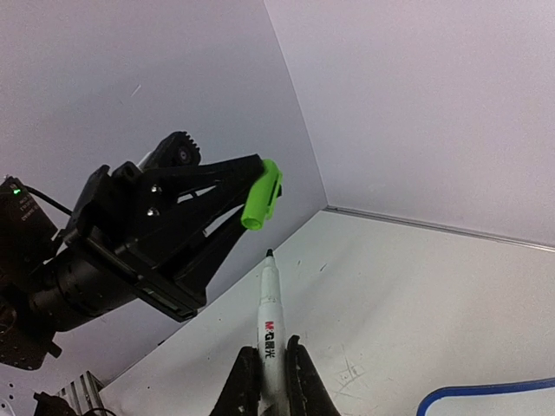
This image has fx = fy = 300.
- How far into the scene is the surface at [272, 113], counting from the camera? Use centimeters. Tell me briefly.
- From where the picture was taken, the surface at [272, 113] is about 71.1 cm away.
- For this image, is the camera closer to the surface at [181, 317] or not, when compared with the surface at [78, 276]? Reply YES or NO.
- NO.
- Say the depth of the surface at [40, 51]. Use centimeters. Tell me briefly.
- The surface at [40, 51] lies at roughly 35.2 cm from the camera.
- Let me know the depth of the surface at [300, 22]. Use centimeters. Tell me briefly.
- From the viewpoint of this photo, the surface at [300, 22] is 59.8 cm away.
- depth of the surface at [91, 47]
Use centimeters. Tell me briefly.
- The surface at [91, 47] sits 41.1 cm from the camera.
